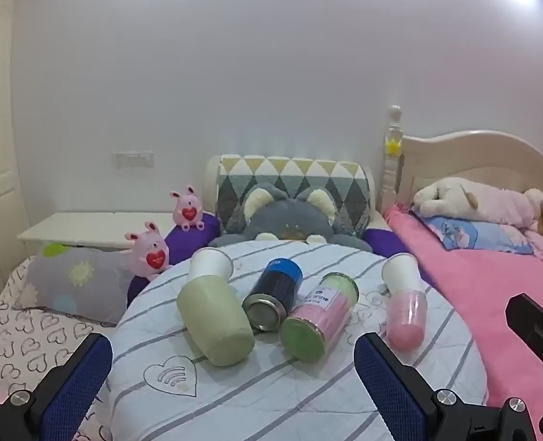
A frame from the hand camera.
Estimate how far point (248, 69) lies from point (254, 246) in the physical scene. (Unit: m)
Somewhere around 0.977 metres.
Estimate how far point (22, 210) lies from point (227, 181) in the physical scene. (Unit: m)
Somewhere around 1.508 metres.
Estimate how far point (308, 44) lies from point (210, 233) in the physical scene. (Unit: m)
Somewhere around 0.969 metres.
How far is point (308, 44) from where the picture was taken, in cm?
It's 118.2 centimetres away.
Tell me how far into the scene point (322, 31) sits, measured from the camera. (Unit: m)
Maybe 1.154 metres.
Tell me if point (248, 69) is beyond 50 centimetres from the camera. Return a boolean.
True
